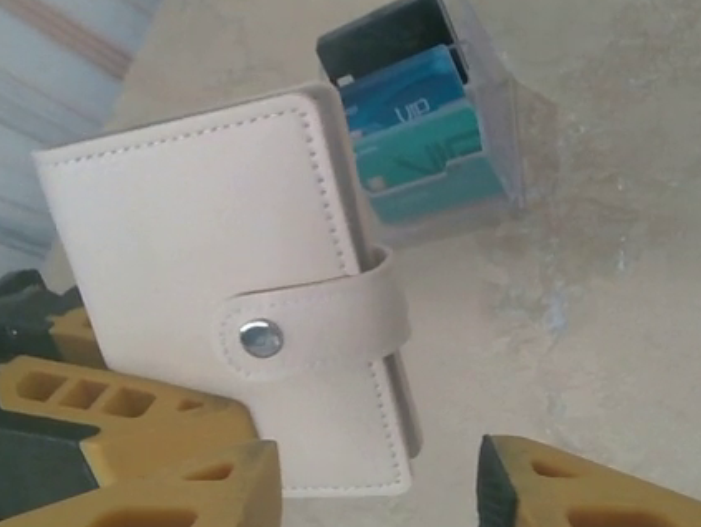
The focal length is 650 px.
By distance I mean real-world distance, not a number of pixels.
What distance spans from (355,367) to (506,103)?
25.7cm

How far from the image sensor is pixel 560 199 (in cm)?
35.1

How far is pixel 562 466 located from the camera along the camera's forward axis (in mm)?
82

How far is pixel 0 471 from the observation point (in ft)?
0.520

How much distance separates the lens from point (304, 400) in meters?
0.163

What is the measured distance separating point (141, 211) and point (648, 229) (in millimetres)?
257

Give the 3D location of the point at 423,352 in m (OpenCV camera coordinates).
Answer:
(0.042, 0.050, 0.374)

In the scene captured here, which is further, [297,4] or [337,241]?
[297,4]

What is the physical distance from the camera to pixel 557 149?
36.1 centimetres

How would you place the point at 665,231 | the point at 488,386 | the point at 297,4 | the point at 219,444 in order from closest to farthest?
the point at 219,444
the point at 665,231
the point at 488,386
the point at 297,4

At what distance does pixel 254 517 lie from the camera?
79 millimetres

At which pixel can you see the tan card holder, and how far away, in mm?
(226, 270), 152 mm

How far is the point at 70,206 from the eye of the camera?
0.154 metres

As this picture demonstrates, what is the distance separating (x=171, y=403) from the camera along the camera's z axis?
0.166 meters

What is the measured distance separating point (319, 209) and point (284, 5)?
482mm

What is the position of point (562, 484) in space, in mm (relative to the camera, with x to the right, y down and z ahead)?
(25, 26, 76)

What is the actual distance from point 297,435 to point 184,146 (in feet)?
0.253

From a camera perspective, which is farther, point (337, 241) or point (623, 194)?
point (623, 194)
